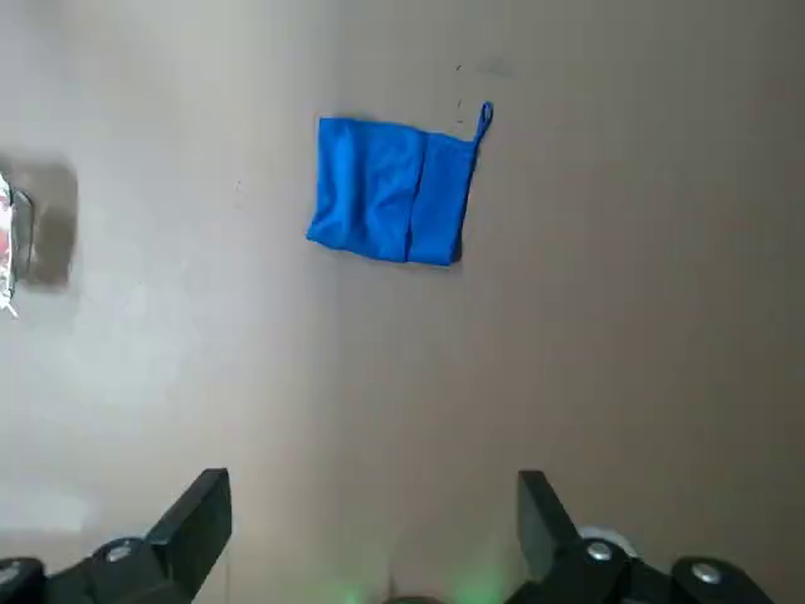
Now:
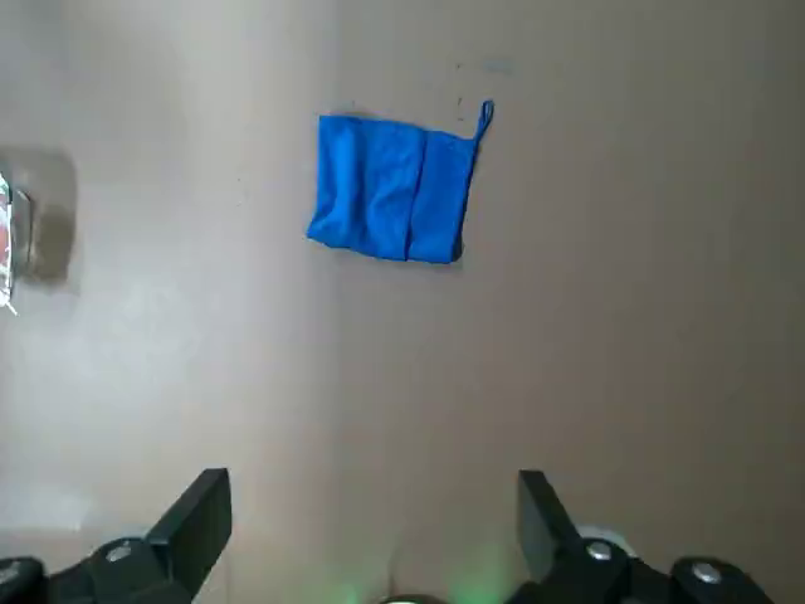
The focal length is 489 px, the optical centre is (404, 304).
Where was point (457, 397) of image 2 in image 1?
[456, 398]
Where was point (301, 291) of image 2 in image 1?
[301, 293]
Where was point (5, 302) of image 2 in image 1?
[6, 304]
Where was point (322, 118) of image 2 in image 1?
[322, 121]
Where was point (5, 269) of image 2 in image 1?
[6, 271]
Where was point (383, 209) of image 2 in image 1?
[382, 211]
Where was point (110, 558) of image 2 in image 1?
on the gripper
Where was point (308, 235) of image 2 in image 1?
[308, 237]
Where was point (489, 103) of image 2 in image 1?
[489, 106]
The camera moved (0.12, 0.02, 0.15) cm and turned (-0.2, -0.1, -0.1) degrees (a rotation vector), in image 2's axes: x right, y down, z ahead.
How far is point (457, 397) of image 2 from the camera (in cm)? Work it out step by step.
Same point in image 1: (456, 398)
Lens distortion: small
Corrected for the turn = (456, 398) rotated by (0.2, 0.1, 0.1) degrees = (457, 396)
Disparity in y = 396 - 397 = -1 px, too small to triangulate
Estimated depth ~ 59.8 cm
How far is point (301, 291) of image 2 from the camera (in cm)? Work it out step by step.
Same point in image 1: (301, 293)
Lens distortion: small
Corrected for the turn = (301, 293) rotated by (0.2, 0.1, 0.1) degrees = (302, 291)
Disparity in x = 302 - 301 = 1 px, too small to triangulate
Estimated depth ~ 58.0 cm
